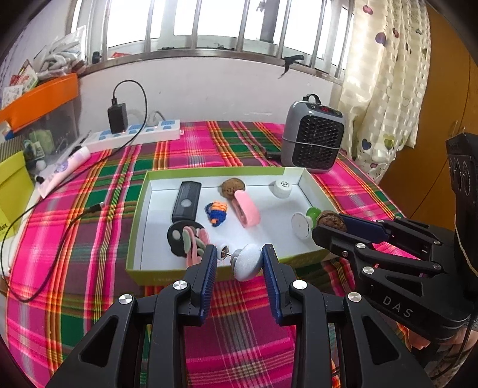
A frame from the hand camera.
How wide is the pink clip near [244, 208] where the fingers would close on it? Roughly is fine.
About 3 centimeters.
In the real world, how long is the pink clip near [244, 208]? Roughly is fine.
About 5 centimeters.
How much distance separates the camera from the pink clip near [244, 208]? Roughly is fine.
About 21 centimeters.
Estimate the camera's range to the blue-orange knot. Roughly is fine.
About 21 centimeters.
